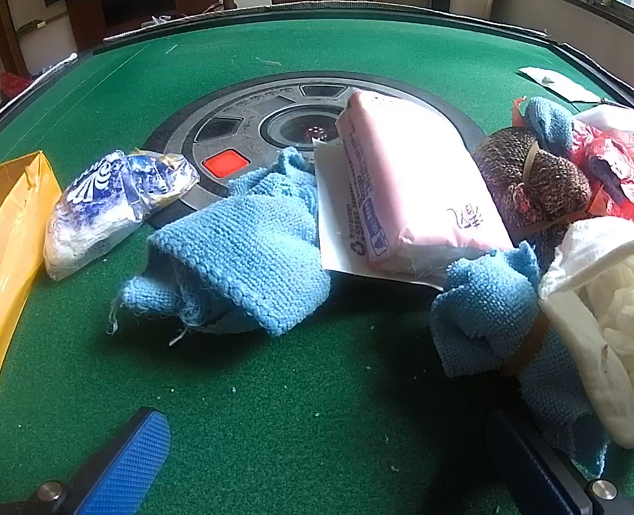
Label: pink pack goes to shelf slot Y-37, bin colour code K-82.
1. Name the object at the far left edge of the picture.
a yellow-orange packet
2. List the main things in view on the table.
There are blue cloths, a pink-and-white pack, a blue-and-white wrapped pack, a yellow packet, a brown knitted bundle, a red plastic wrapper and an off-white bundle.
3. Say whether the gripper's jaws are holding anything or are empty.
empty
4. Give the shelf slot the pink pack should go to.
Y-37
5. Please identify which of the blue-and-white wrapped pack at column 114, row 206 and the blue knit cloth at column 236, row 255 is nearest the camera.
The blue knit cloth.
